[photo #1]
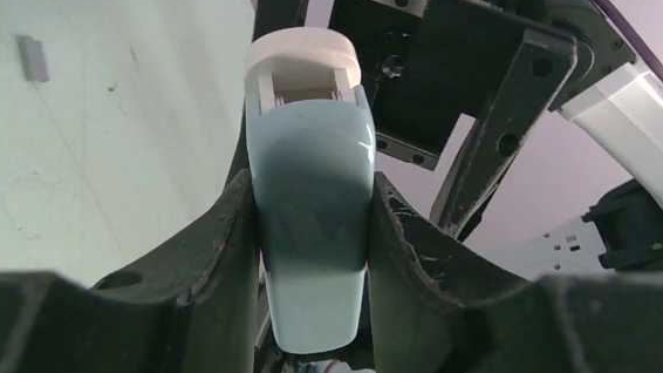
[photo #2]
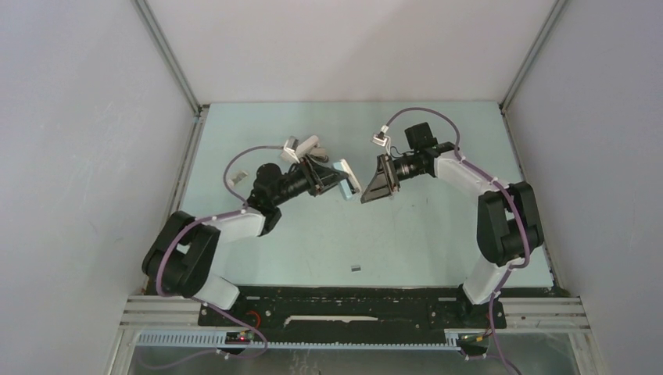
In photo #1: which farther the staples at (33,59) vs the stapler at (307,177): The staples
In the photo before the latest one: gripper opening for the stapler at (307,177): 2.8 cm
